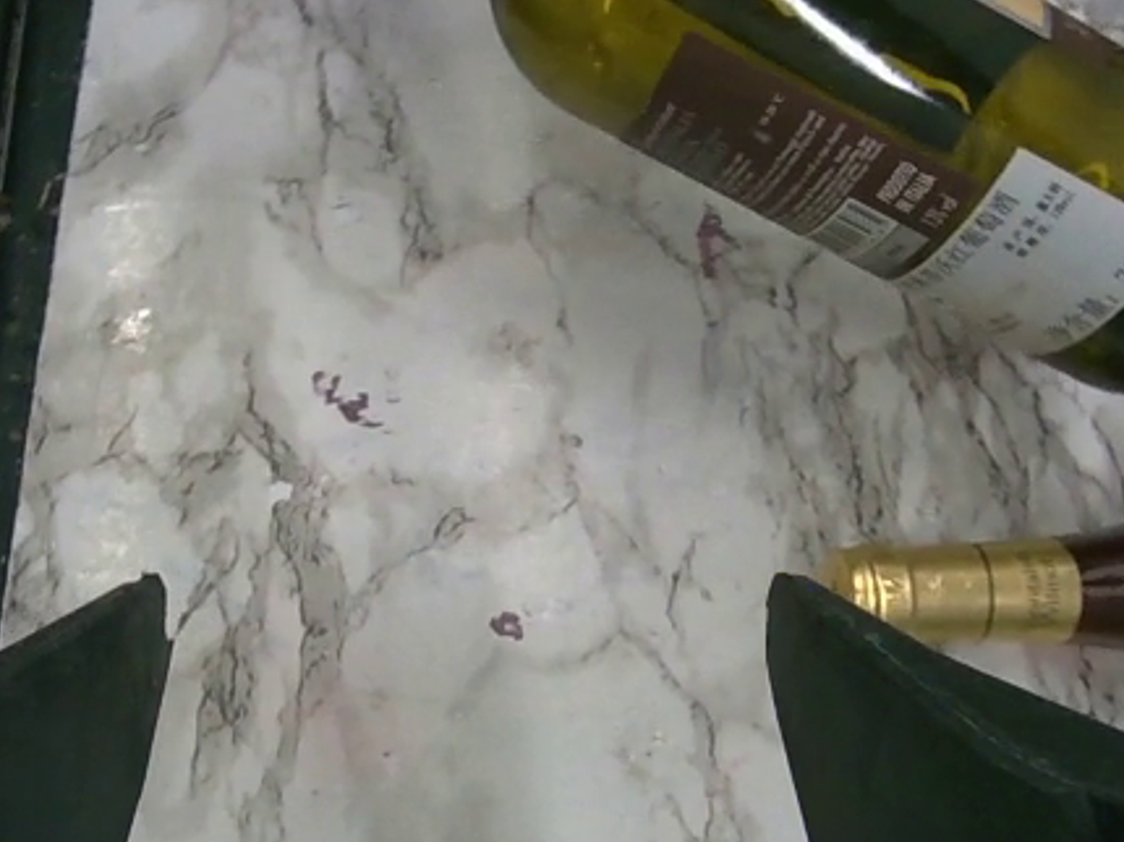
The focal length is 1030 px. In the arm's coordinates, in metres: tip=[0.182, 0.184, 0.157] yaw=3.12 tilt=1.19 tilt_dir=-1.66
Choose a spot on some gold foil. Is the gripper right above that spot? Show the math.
Gold foil: at (1012, 589)
Spot straight below the gripper: (403, 704)
Offset right in the image ≈ 0.161 m
Offset up in the image ≈ 0.026 m
Image right, in the arm's axes = (cos(yaw), sin(yaw)) = (cos(3.12), sin(3.12)) = (-1.000, 0.022)
Image up, in the arm's axes = (-sin(yaw), cos(yaw)) = (-0.022, -1.000)
Move = offset right × image right + offset up × image up = 0.161 × (-1.000, 0.022) + 0.026 × (-0.022, -1.000) = (-0.162, -0.022) m
New position = tip + move = (0.182, 0.184) + (-0.162, -0.022) = (0.020, 0.162) m
Distance to move = √((-0.162)² + (-0.022)²) = 0.163 m
Lined up (within 0.02 m)? 0.163 ≥ 0.02, so no
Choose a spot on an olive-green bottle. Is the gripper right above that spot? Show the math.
Olive-green bottle: at (717, 6)
Spot straight below the gripper: (403, 704)
Offset right in the image ≈ 0.060 m
Offset up in the image ≈ 0.140 m
Image right, in the arm's axes = (cos(yaw), sin(yaw)) = (cos(3.12), sin(3.12)) = (-1.000, 0.022)
Image up, in the arm's axes = (-sin(yaw), cos(yaw)) = (-0.022, -1.000)
Move = offset right × image right + offset up × image up = 0.060 × (-1.000, 0.022) + 0.140 × (-0.022, -1.000) = (-0.063, -0.139) m
New position = tip + move = (0.182, 0.184) + (-0.063, -0.139) = (0.119, 0.045) m
Distance to move = √((-0.063)² + (-0.139)²) = 0.153 m
Lined up (within 0.02 m)? 0.153 ≥ 0.02, so no
